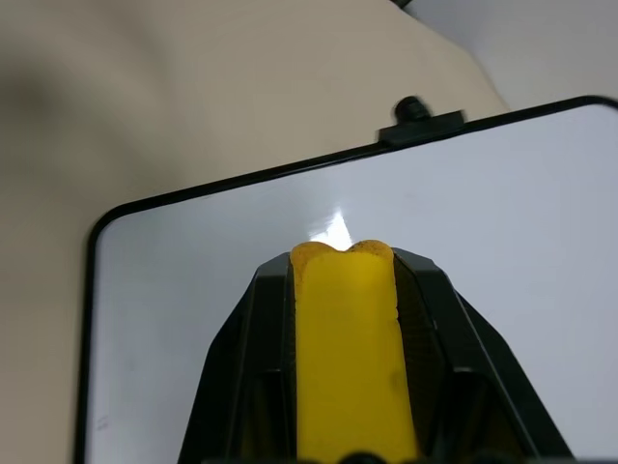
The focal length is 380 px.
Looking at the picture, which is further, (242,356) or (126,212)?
(126,212)

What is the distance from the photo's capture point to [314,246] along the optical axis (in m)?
0.097

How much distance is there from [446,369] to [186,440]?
41mm

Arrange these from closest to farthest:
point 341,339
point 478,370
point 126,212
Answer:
point 478,370 → point 341,339 → point 126,212

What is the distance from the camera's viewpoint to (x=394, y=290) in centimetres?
8.9

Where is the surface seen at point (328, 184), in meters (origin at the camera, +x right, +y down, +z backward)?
(0.008, -0.016, -0.132)

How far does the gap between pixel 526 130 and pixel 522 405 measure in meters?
0.105

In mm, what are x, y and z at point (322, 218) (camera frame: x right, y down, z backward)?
(6, -4, -127)

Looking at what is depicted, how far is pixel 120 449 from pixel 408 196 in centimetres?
11.1

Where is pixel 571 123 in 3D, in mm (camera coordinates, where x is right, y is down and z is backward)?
(92, -37, -129)

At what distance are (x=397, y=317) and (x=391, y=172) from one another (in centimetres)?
6.2

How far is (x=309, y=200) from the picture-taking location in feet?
0.425

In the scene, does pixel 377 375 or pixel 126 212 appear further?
pixel 126 212

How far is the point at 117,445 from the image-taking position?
0.316 feet

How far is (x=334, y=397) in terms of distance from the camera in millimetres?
75

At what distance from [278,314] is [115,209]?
8.3 cm

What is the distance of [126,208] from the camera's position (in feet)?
0.415

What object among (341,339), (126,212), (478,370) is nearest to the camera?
(478,370)

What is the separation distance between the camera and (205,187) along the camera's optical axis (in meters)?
0.130

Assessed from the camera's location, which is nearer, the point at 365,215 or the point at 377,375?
the point at 377,375

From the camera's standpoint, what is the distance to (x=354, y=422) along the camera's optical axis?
0.237 ft

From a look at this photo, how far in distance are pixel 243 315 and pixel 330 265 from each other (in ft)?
0.081

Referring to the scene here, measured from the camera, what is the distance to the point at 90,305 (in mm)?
114
